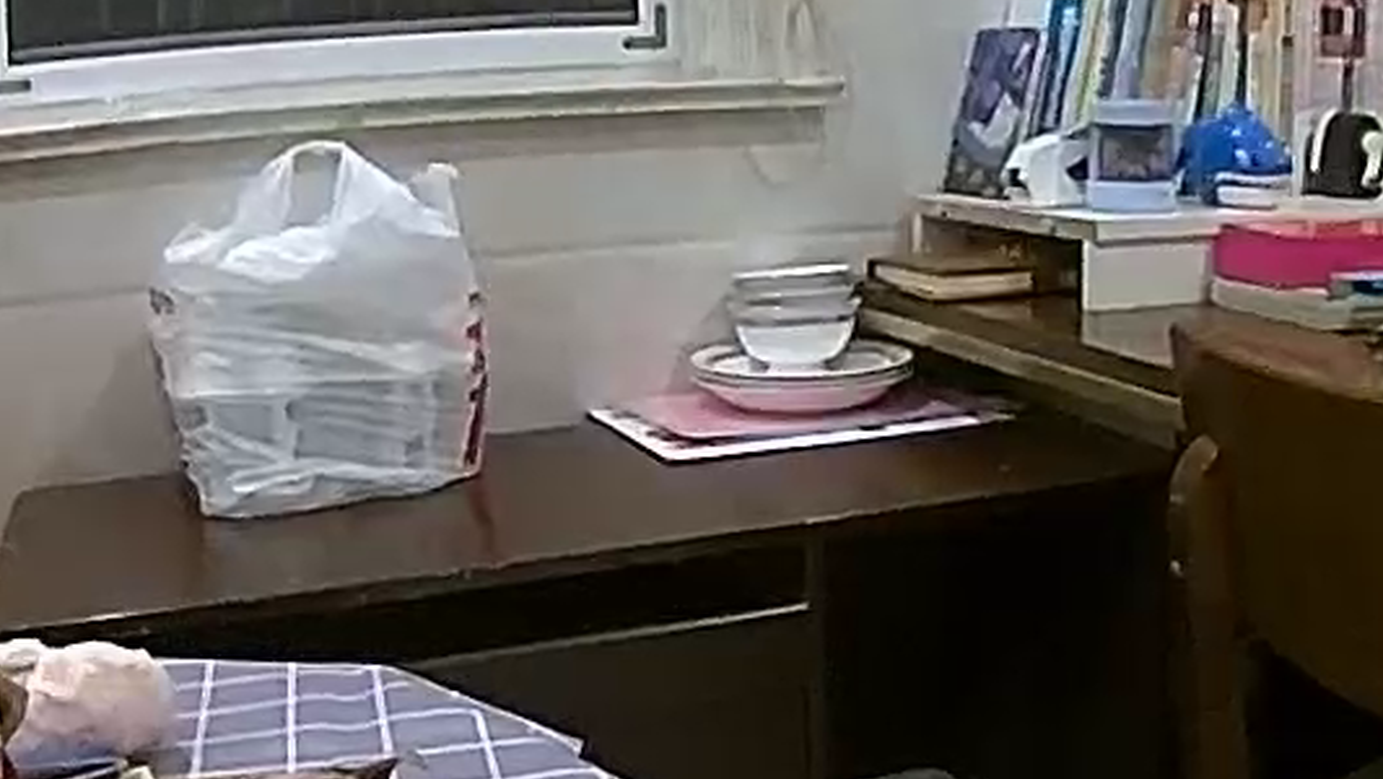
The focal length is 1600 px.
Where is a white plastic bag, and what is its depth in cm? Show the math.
Pixel: (312, 320)
Endpoints: (158, 350), (476, 299)
Size in pixels = √((476 - 158)² + (350 - 299)²) = 322 px
Actual size ≈ 25.4 cm
Distance = focal length · actual size / size in pixels = 1600 · 25.4 / 322 = 126.2 cm
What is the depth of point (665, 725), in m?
1.11
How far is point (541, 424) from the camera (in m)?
1.49
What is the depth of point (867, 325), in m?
1.51
